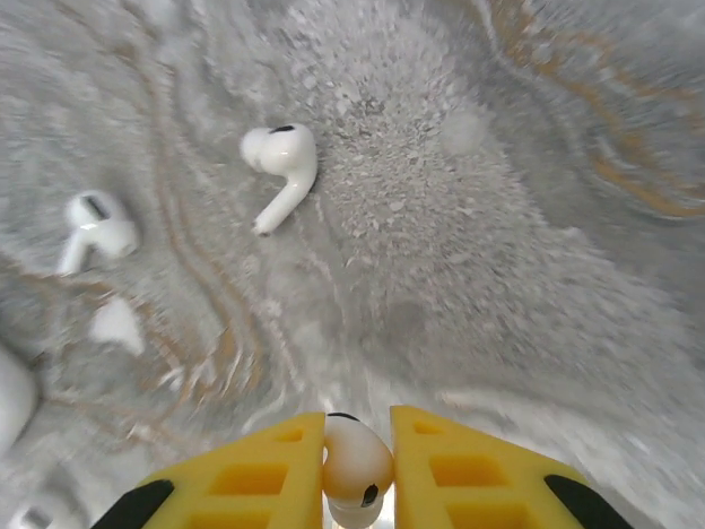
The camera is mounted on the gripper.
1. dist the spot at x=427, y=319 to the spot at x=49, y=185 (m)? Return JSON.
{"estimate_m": 0.138}
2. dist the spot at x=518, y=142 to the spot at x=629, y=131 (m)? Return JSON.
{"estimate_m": 0.028}
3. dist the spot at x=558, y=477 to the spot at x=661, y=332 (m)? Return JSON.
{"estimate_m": 0.072}
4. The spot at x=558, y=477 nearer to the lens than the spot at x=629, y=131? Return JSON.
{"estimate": true}
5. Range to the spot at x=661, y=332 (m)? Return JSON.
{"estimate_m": 0.112}
